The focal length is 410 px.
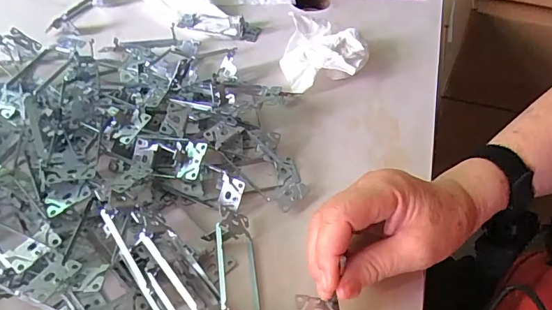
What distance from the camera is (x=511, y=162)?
0.32 meters

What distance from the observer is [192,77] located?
1.360 ft

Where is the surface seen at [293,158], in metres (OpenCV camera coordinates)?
(0.018, 0.003, 0.400)

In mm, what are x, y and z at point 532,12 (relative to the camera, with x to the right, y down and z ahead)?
(473, -264, 729)

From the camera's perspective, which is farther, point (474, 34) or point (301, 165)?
point (474, 34)

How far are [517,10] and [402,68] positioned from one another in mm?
403

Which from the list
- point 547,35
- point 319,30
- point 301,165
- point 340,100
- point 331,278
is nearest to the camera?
point 331,278

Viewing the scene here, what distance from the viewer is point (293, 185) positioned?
0.37 metres

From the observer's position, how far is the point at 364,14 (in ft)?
1.90

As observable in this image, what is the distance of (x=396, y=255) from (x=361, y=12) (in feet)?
1.35

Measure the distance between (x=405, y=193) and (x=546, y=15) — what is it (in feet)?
2.22

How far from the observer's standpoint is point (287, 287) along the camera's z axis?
32.1 cm

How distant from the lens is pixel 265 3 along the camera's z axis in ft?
1.96

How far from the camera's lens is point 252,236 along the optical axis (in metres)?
0.35

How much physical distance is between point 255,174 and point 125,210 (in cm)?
11.9

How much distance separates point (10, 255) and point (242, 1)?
43.6 centimetres

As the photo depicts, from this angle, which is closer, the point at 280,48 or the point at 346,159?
the point at 346,159

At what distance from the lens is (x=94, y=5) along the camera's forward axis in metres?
0.59

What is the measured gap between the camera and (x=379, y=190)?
0.27 metres

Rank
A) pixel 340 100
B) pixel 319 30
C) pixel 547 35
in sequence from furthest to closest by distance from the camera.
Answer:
pixel 547 35 → pixel 319 30 → pixel 340 100

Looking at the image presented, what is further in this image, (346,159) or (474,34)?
(474,34)

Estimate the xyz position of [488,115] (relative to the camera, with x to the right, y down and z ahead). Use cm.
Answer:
(47.3, -8.8, 87.8)

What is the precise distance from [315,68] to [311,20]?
9.3cm
